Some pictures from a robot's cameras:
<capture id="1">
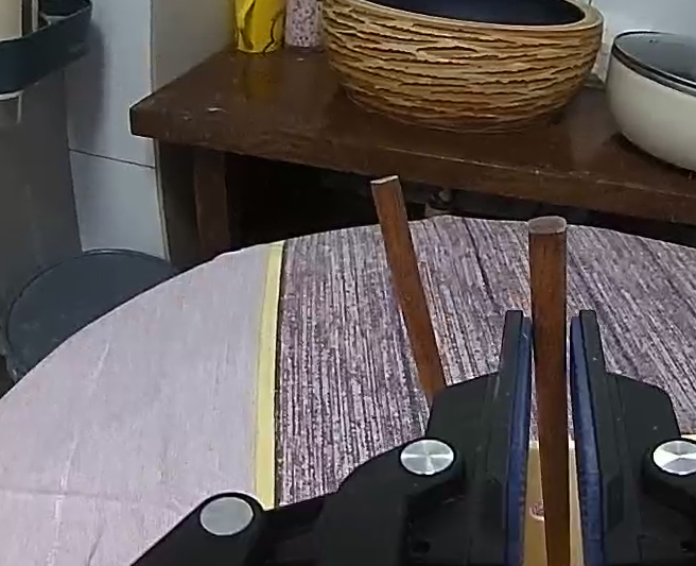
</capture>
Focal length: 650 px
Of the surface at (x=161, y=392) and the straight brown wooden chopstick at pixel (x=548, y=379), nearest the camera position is the straight brown wooden chopstick at pixel (x=548, y=379).
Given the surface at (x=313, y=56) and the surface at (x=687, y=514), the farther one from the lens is the surface at (x=313, y=56).
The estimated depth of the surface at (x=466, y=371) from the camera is 43.0 cm.
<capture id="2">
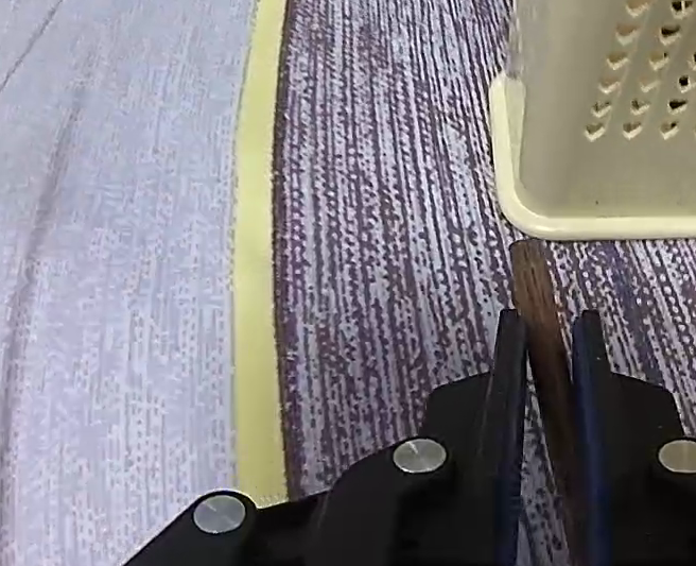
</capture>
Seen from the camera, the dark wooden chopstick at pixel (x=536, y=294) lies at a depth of 15.3 cm.
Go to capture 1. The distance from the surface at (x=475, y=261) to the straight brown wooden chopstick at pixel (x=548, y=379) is 42.1 cm.
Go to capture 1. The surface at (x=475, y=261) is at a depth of 53.2 cm.
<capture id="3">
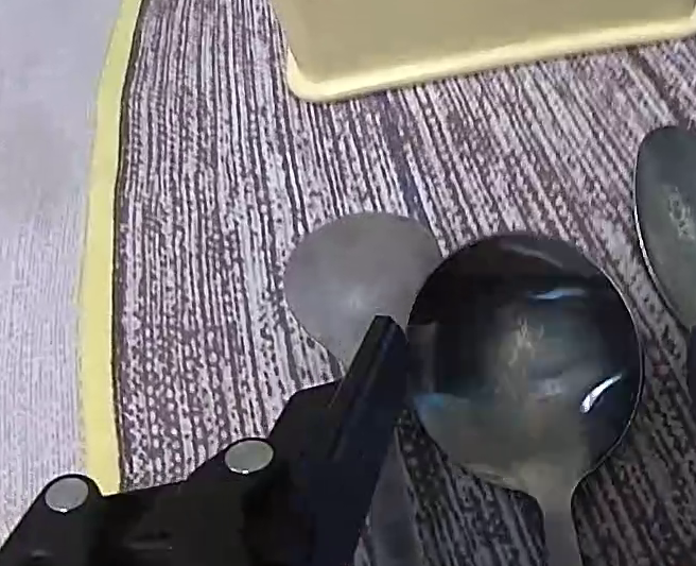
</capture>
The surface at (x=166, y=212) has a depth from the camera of 18.1 cm.
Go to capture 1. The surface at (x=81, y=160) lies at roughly 94.9 cm from the camera.
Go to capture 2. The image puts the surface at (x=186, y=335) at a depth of 15.6 cm.
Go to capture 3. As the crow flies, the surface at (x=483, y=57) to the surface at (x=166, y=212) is 10.2 cm.
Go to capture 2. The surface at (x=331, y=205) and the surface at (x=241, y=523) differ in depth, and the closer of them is the surface at (x=241, y=523).
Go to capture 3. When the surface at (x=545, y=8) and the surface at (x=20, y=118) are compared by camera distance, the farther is the surface at (x=20, y=118).
